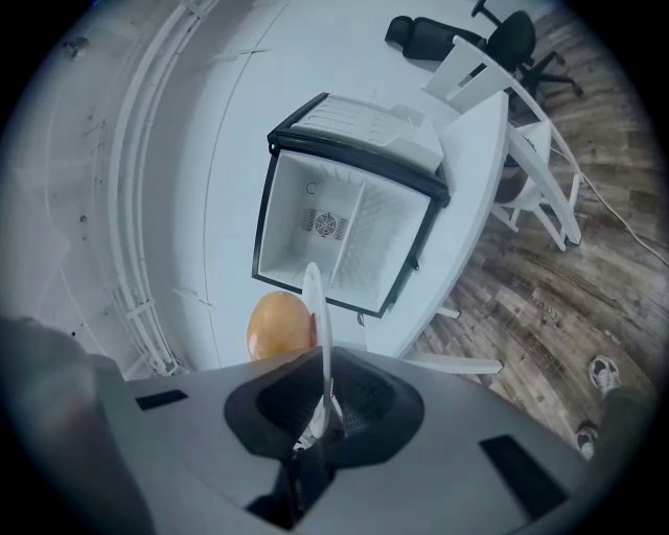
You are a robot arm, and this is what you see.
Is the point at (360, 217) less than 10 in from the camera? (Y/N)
N

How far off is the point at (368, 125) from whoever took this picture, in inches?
From the lens, the point at (368, 125) is about 14.1 in away.

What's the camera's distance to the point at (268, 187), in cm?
From where the picture was taken, the point at (268, 187) is about 38.2 cm away.

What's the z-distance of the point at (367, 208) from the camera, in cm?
From where the picture was taken, the point at (367, 208) is about 57.0 cm away.

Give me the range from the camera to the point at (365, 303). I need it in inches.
The point at (365, 303) lies at roughly 19.8 in from the camera.

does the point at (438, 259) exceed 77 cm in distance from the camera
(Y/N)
N

